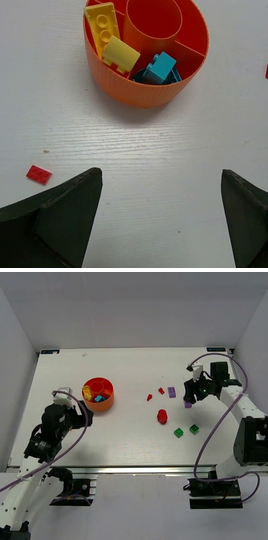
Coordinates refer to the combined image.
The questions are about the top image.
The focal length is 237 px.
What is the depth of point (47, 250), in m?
0.086
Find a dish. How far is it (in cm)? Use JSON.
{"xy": [125, 87], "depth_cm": 27.0}
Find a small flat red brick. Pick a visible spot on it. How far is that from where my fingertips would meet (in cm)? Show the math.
Where the fingertips would meet: at (160, 173), depth ≈ 14.9 cm
Small flat red brick: at (38, 174), depth ≈ 29.2 cm
Ahead = object depth - fingertip depth = 29.2 - 14.9 = 14.3 cm
Right of the fingertips ≈ -15.7 cm
Down from the fingertips ≈ 1.8 cm
Distance = sqrt(ahead^2 + right^2 + down^2) = sqrt(14.3^2 + (-15.7)^2 + 1.8^2) = 21.3 cm
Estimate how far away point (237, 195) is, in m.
0.111
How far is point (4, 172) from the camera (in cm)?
28.6
